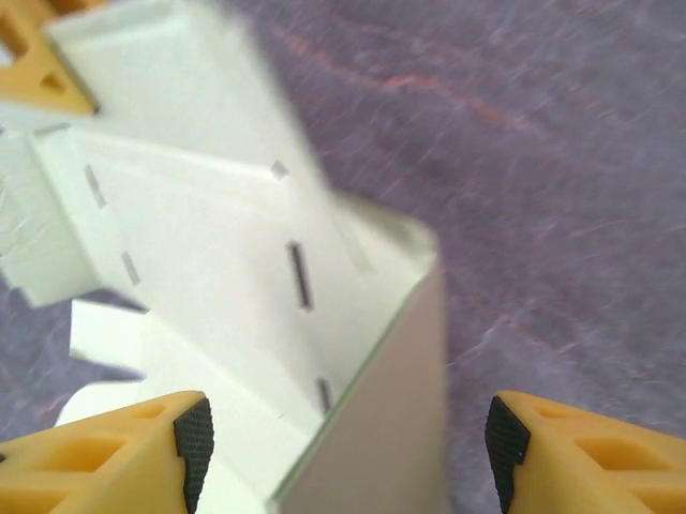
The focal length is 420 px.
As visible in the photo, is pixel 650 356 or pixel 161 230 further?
pixel 650 356

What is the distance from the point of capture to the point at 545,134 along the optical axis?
23.7cm

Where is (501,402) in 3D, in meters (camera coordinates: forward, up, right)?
(0.086, -0.031, 0.032)

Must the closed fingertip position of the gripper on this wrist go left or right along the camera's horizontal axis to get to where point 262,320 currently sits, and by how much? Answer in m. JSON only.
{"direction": "left", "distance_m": 0.028}

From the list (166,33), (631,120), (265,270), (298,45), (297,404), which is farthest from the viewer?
(298,45)

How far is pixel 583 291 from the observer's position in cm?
21.3

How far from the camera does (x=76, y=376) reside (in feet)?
0.83

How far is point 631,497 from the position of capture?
55 mm

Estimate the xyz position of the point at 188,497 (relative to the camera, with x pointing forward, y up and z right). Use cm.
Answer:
(8.3, -4.9, -3.2)

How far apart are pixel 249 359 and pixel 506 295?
5.36 inches

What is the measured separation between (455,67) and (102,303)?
261 mm

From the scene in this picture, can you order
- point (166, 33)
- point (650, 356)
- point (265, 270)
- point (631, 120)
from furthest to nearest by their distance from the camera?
point (631, 120)
point (650, 356)
point (265, 270)
point (166, 33)

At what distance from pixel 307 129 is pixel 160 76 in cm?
17.7

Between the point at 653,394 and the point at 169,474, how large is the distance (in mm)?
217

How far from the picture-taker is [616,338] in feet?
0.68

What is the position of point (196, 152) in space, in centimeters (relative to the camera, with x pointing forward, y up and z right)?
(10.8, 2.6, -3.9)

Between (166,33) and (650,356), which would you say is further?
(650,356)

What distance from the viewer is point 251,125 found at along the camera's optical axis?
8.8 centimetres

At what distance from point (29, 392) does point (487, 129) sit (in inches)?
12.65

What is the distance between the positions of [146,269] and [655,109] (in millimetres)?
280

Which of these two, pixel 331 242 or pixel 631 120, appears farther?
pixel 631 120

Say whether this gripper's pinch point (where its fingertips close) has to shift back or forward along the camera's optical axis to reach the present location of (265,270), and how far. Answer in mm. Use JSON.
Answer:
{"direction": "forward", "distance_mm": 24}

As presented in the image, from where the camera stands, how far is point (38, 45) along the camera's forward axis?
112 millimetres

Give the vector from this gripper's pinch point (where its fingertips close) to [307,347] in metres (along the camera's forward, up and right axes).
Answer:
(0.031, 0.007, -0.012)

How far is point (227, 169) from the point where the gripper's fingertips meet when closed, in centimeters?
6.4

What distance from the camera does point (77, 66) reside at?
0.12 metres

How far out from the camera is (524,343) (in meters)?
0.21
